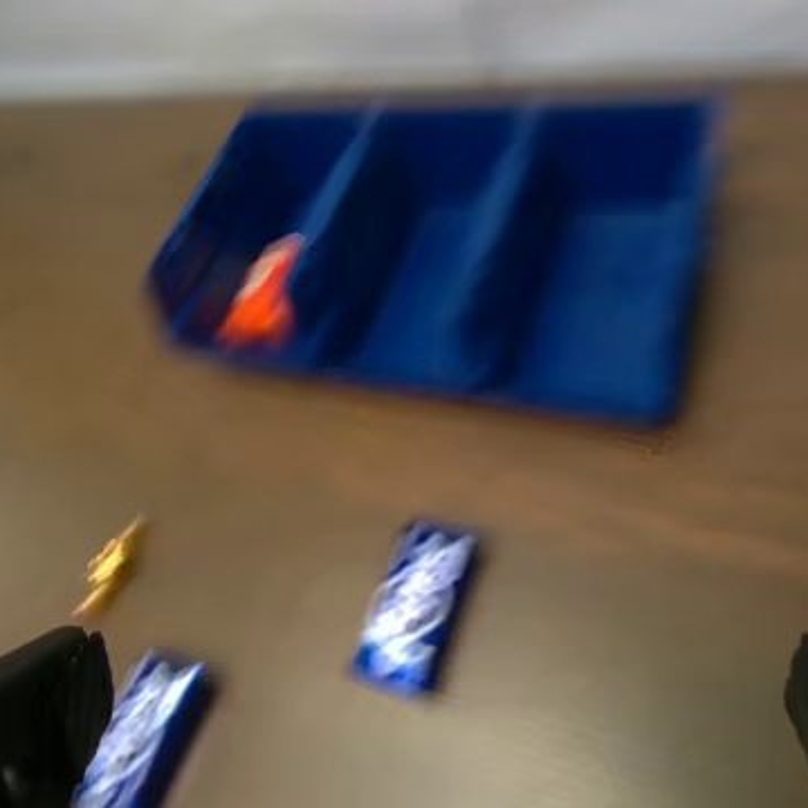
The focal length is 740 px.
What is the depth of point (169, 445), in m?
0.461
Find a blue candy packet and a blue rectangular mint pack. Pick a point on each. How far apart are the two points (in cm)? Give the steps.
Blue candy packet: pixel (162, 703), depth ~ 34.7 cm
Blue rectangular mint pack: pixel (418, 598), depth ~ 34.0 cm
Difference across the image ~ 13.3 cm
Depth difference = 34.7 - 34.0 = 0.7 cm
Distance = sqrt(difference across the image**2 + depth difference**2) = sqrt(13.3**2 + 0.7**2) = 13.3 cm
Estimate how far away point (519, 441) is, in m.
0.396
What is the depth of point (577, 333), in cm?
41.7
